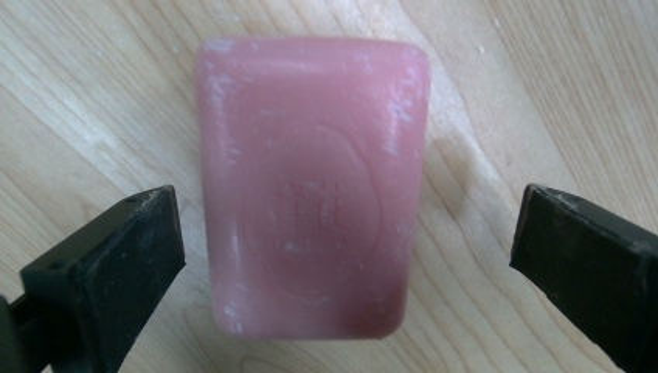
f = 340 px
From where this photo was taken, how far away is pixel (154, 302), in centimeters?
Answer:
approximately 7.5 cm
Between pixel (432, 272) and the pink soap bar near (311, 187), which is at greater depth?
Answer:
pixel (432, 272)
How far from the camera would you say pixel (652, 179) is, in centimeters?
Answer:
approximately 10.1 cm
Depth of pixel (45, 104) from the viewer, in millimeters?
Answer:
approximately 93 mm
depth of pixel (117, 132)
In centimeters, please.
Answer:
approximately 9.6 cm
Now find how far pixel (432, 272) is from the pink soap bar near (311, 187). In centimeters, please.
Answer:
approximately 6.7 cm
